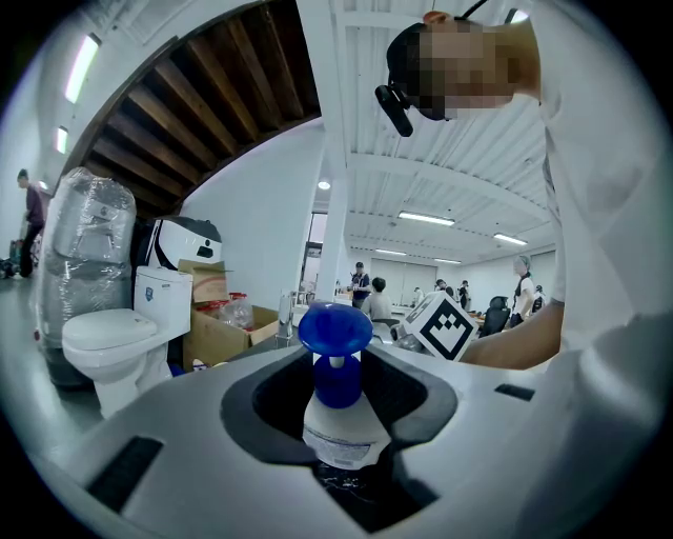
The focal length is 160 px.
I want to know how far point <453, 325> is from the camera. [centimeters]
14.3 cm.
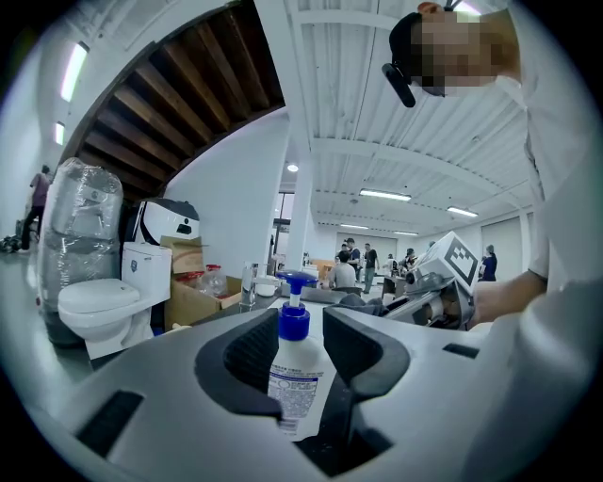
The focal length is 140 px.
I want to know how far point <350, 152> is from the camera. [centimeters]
191.4 cm.
